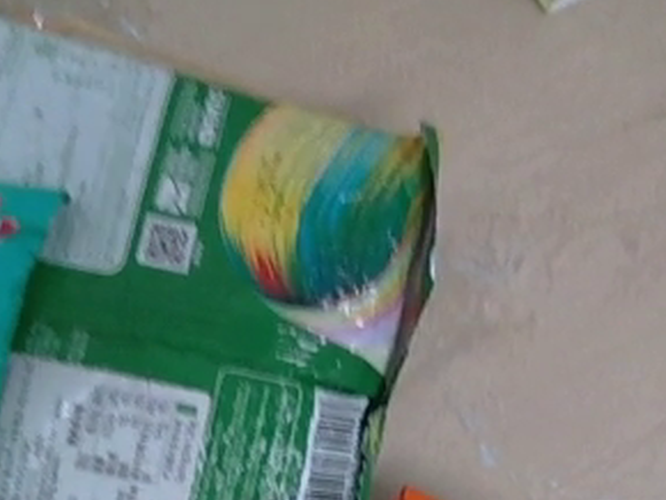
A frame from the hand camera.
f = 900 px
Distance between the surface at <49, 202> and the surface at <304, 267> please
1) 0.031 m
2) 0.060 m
2
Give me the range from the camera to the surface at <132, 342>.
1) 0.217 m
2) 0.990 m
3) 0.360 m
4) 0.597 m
1
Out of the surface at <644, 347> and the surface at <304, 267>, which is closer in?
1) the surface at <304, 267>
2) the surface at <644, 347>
1
